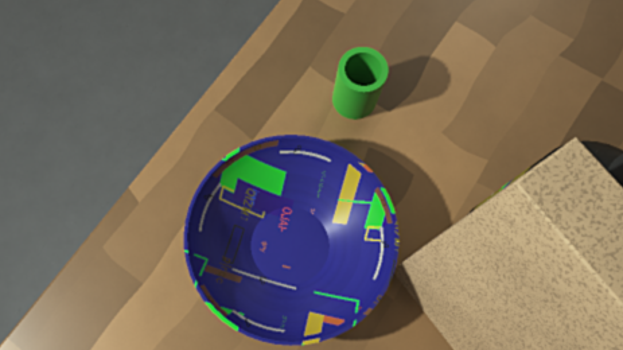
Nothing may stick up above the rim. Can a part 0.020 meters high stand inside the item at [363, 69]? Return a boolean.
True
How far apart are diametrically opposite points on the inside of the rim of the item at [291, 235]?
0.136 meters.
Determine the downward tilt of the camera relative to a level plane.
71°.
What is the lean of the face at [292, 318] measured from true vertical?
50°.
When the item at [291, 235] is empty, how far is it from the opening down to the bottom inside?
0.035 meters.
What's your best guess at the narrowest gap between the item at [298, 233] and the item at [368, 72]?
0.038 meters.
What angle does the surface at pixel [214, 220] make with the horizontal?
41°.
